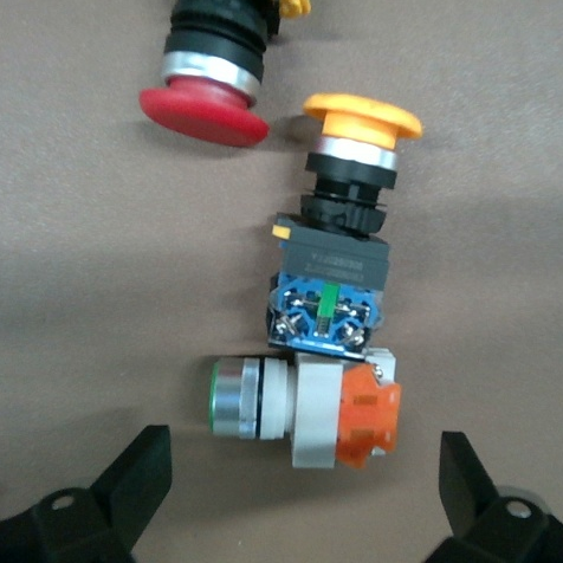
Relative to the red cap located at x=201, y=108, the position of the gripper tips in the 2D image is lower.
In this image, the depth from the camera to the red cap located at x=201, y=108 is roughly 129mm.
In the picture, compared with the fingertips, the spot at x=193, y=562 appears lower.
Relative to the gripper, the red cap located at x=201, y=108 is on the left.
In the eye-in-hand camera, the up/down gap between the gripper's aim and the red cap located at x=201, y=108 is 115mm up.
